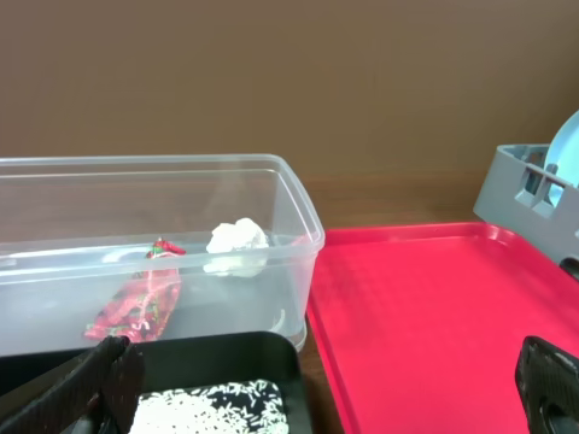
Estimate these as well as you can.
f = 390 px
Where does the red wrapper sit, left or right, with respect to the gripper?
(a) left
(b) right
a
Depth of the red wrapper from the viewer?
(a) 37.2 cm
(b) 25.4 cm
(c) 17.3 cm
b
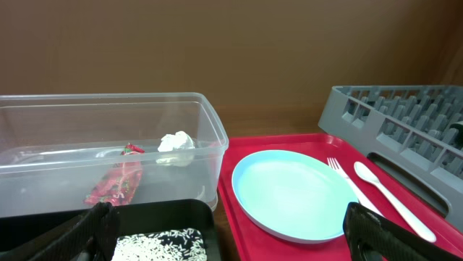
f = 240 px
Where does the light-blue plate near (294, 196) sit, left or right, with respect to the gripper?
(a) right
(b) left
a
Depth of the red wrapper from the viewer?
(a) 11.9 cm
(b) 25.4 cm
b
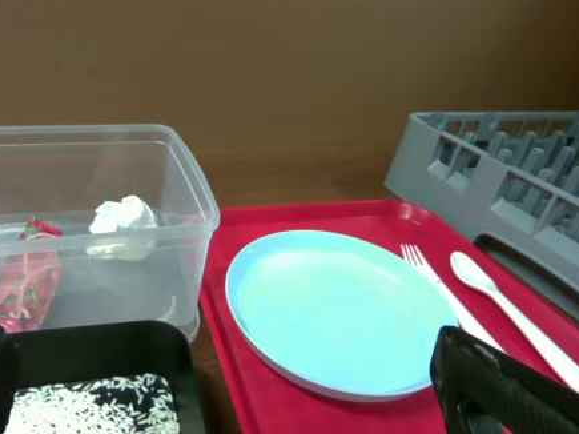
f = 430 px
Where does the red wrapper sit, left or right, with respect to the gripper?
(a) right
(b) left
b
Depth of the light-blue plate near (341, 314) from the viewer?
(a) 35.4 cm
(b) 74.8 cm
a
